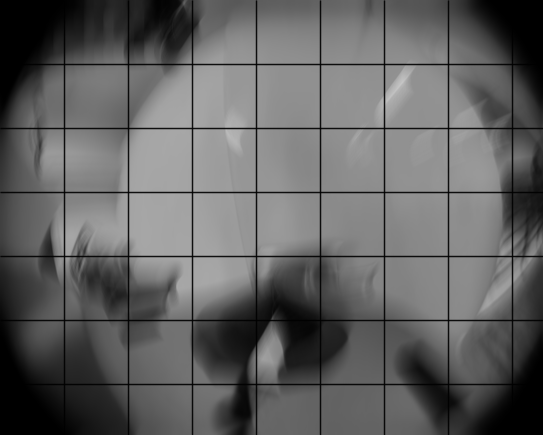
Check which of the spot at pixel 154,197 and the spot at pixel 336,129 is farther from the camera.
the spot at pixel 154,197

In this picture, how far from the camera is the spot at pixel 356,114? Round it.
Depth: 24 centimetres.

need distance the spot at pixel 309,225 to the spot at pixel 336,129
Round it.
Just about 25 centimetres.

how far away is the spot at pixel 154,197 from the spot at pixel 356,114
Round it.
roughly 71 centimetres

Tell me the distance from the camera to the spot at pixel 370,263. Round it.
Its depth is about 25 centimetres.

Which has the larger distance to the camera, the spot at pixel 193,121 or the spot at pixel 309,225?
Probably the spot at pixel 193,121.

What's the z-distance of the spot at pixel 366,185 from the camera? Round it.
Around 25 centimetres.

